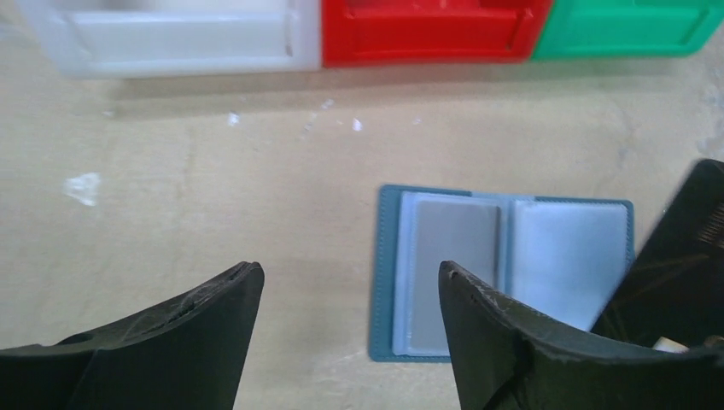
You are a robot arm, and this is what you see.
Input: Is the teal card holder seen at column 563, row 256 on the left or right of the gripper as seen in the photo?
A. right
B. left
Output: A
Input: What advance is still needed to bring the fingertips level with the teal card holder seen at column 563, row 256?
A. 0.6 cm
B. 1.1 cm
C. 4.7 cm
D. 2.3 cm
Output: C
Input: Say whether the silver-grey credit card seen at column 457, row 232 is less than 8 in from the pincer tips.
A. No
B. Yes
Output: B
